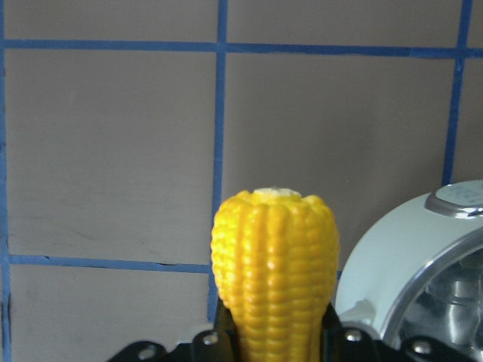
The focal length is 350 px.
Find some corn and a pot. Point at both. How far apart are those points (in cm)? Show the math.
Corn: pixel (275, 263), depth ~ 11.7 cm
Pot: pixel (407, 257), depth ~ 26.0 cm
Difference across the image ~ 11.5 cm
Depth difference = 26.0 - 11.7 = 14.3 cm
Straight-line distance = sqrt(difference across the image**2 + depth difference**2) = sqrt(11.5**2 + 14.3**2) = 18.4 cm
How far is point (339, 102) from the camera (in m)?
0.36
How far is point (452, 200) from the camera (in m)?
0.28
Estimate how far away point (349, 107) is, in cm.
36.2
